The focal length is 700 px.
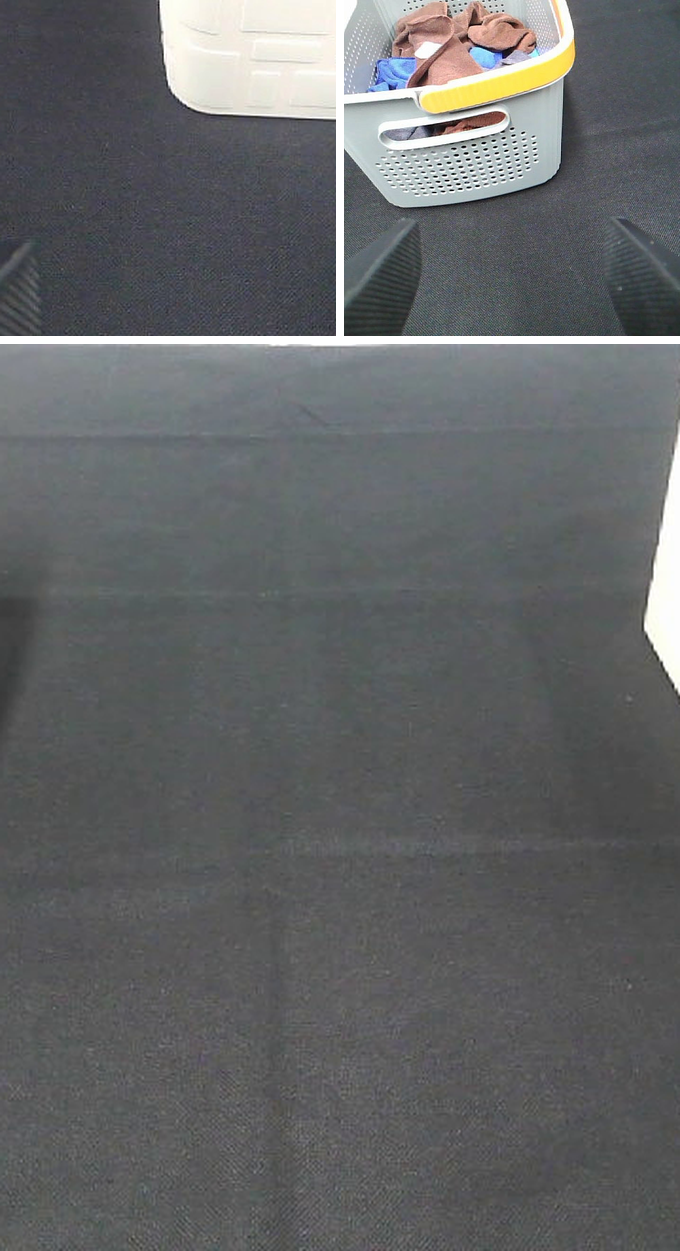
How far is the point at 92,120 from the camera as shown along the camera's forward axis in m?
0.44

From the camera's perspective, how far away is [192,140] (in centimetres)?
43.5

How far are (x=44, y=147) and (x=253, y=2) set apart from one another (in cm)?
16.2

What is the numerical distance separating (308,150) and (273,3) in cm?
11.9

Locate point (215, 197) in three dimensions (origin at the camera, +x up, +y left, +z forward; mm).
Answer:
(-17, -28, 413)

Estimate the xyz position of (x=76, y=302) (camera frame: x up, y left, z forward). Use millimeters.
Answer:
(-69, 46, 378)

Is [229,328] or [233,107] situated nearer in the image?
[229,328]

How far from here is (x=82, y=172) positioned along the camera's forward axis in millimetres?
422

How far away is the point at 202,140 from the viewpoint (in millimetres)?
435

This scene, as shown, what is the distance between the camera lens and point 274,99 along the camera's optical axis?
0.42m

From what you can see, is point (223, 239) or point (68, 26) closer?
point (223, 239)

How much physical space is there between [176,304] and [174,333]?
0.052 ft

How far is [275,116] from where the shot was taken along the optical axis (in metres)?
0.45

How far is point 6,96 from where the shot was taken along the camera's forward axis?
17.84 inches

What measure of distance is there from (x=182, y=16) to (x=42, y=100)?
12.8cm

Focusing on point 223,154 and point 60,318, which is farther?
point 223,154

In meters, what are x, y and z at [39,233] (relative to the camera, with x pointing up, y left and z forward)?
(-0.035, 0.070, 0.400)

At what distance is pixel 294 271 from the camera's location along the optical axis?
0.39 m

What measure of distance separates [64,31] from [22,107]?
69 millimetres

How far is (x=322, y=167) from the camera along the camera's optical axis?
425mm

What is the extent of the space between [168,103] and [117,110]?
0.03 metres
